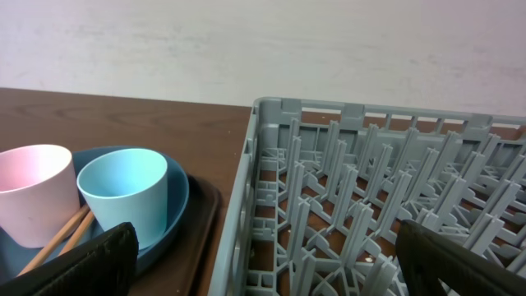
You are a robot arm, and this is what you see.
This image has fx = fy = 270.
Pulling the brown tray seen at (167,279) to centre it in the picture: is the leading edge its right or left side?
Right.
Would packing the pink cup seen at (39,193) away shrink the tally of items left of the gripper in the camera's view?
Yes.
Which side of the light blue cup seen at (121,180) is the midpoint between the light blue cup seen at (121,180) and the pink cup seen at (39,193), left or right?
Left.
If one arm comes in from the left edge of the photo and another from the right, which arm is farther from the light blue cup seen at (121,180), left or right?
Right.
